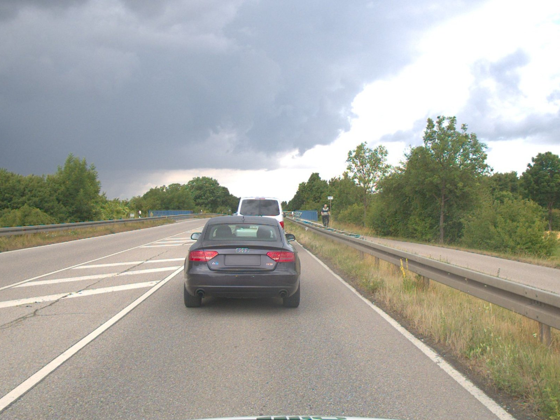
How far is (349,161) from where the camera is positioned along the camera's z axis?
4336 centimetres

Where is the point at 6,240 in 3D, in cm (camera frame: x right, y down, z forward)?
(-1062, 113, 2178)

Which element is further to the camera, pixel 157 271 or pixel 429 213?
pixel 429 213

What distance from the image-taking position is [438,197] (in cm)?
2856

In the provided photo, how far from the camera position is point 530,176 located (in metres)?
66.6

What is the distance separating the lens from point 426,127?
2754 centimetres

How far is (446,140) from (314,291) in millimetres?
17564

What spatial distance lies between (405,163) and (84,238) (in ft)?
58.3

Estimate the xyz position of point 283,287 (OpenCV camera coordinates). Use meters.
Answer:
(0.04, 1.05, 8.00)

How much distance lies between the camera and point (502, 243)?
22457 mm

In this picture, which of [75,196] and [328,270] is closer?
[328,270]

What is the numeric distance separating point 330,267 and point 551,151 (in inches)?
2383

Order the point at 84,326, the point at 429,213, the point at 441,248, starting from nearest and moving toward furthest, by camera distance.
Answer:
the point at 84,326, the point at 441,248, the point at 429,213

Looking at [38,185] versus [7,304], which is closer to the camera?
[7,304]

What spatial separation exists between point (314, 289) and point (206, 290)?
355 cm

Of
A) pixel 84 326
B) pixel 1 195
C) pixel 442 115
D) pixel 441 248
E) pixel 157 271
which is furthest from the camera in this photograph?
pixel 1 195

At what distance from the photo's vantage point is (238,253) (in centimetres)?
804

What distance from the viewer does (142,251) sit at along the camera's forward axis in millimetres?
20597

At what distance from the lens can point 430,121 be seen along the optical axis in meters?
27.3

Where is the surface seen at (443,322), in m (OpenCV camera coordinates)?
(2.00, 1.31, 6.95)

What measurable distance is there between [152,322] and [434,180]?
21.5m

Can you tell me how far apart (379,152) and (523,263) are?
25029 millimetres

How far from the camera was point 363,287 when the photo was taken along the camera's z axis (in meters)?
11.1
